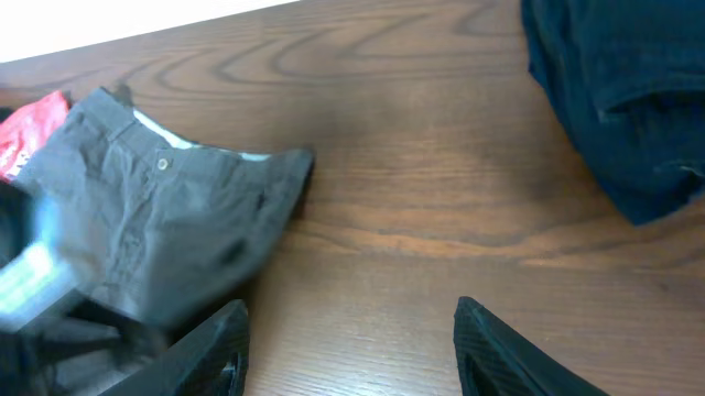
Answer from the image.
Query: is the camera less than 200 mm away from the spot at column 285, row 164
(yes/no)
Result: no
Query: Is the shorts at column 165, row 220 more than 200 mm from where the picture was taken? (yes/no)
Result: yes
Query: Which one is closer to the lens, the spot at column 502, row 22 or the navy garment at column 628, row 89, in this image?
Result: the navy garment at column 628, row 89
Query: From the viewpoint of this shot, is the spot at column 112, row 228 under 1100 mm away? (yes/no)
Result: yes
